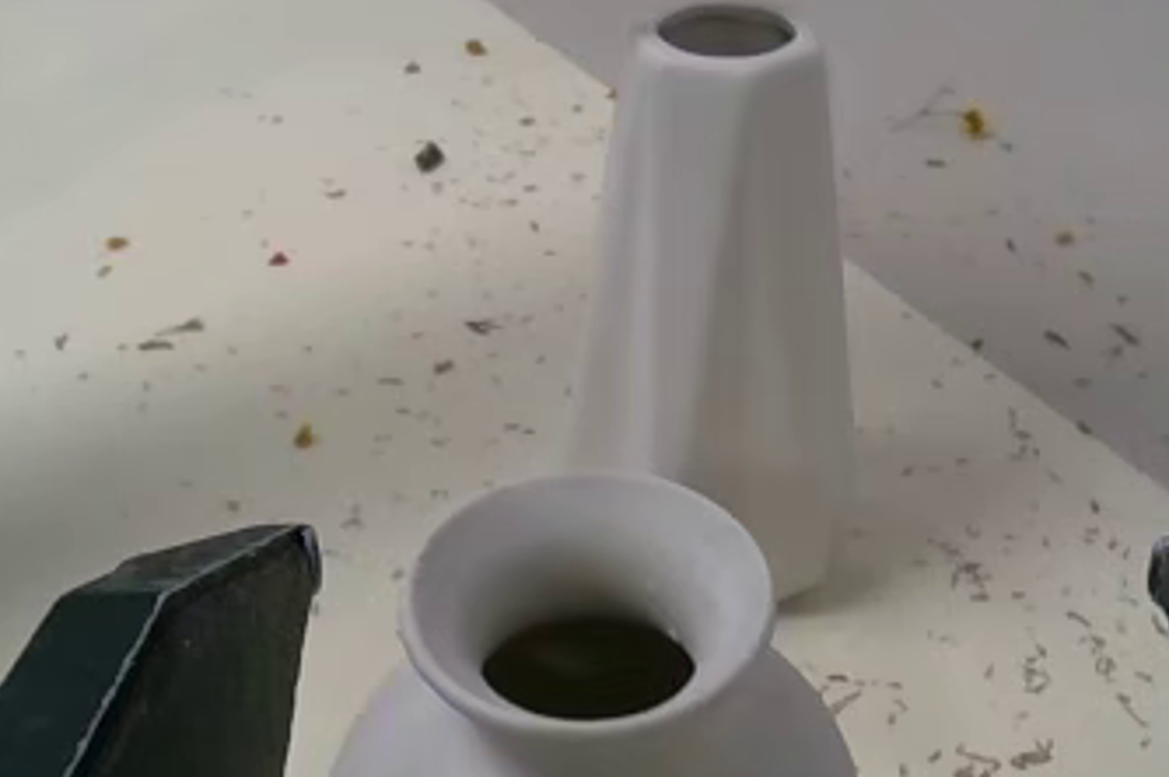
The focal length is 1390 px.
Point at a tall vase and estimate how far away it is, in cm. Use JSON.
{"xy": [712, 383], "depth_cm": 31.3}
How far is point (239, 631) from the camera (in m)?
0.086
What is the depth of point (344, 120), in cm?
58.9
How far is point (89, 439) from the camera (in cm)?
41.3
